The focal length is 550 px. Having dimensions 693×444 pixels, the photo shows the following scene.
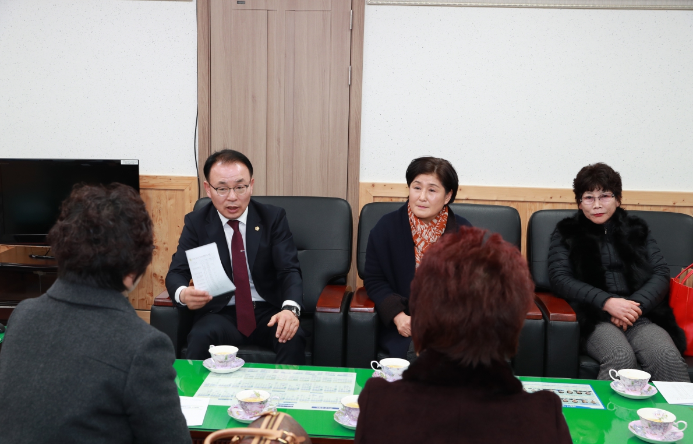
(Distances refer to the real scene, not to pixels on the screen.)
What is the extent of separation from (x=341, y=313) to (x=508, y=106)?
5.45ft

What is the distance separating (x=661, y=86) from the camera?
3.09 m

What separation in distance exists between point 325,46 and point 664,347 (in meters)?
2.27

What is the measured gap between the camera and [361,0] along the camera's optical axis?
10.2ft

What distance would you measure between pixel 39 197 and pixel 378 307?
207 cm

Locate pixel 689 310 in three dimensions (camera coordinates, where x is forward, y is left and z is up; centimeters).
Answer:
(232, -144, -37)

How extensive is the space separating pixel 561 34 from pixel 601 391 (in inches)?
84.8

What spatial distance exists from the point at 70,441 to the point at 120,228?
1.27 feet

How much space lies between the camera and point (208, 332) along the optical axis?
7.14ft

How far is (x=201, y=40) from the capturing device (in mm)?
3213

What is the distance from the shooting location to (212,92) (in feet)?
10.7

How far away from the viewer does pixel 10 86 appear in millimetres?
3333

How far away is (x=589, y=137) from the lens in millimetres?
3140

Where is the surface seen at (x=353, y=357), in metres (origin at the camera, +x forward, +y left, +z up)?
(2.26, -0.03, -0.56)

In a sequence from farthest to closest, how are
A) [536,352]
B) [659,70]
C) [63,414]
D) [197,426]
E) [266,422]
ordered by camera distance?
1. [659,70]
2. [536,352]
3. [197,426]
4. [266,422]
5. [63,414]

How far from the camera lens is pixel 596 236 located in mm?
2509

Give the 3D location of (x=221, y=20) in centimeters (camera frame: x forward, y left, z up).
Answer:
(320, 73, 117)

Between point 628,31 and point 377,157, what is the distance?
156cm

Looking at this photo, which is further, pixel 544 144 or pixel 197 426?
pixel 544 144

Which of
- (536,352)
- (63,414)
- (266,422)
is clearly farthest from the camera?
(536,352)

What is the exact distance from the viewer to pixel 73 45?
3288 mm

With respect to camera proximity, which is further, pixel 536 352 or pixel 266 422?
pixel 536 352
